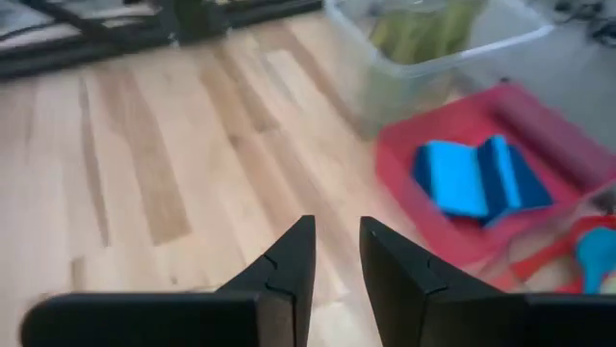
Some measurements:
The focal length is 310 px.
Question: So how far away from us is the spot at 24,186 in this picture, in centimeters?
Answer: ~42.8 cm.

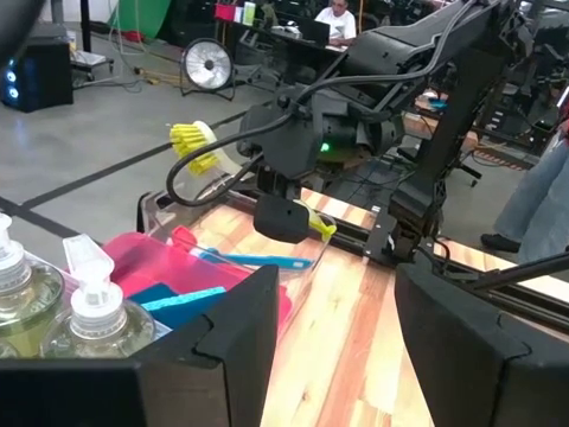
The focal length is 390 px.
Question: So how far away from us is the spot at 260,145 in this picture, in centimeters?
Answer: ~38.1 cm.

